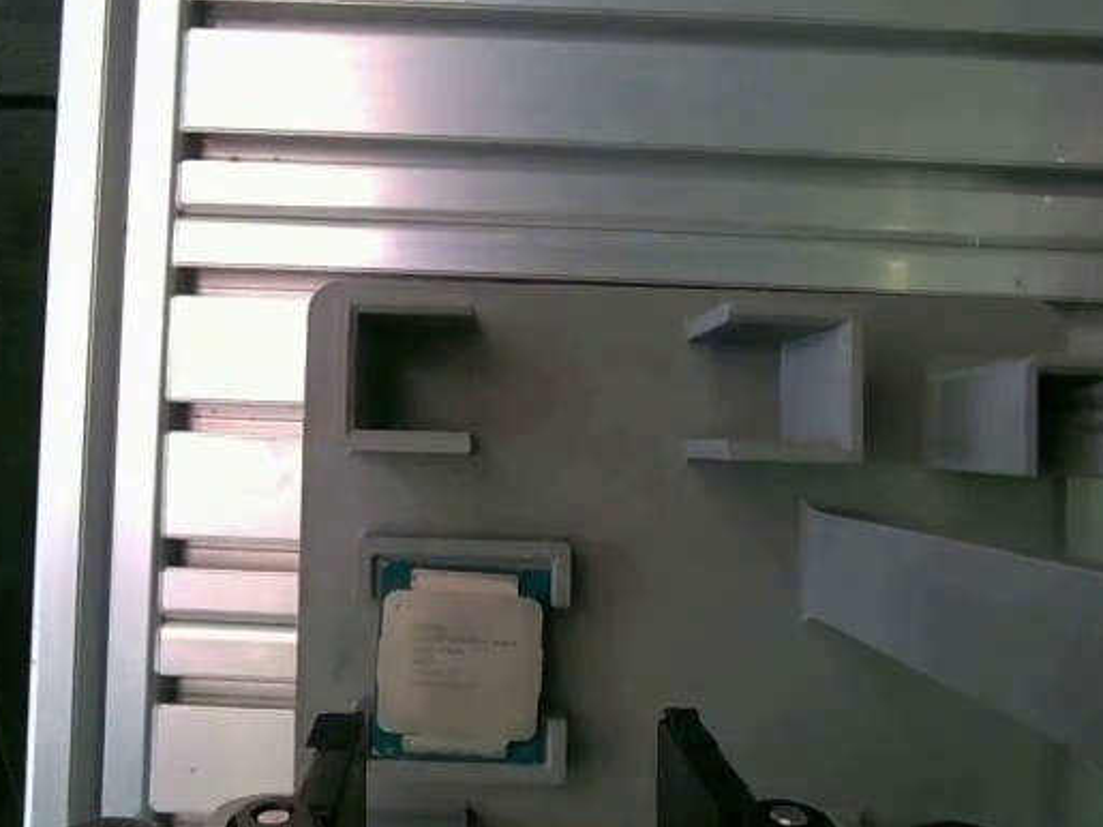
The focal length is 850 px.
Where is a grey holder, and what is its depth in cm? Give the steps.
Location: (1061, 412)
Edge pixels: (1035, 356), (1035, 474)
Size in the image = 474 - 356 = 118 px
Physical size ≈ 2.8 cm
Distance from the camera = focal length × physical size / size in the image = 850 × 2.8 / 118 = 20.2 cm
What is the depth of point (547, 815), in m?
0.239
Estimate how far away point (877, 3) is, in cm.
25.1
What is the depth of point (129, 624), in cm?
24.8
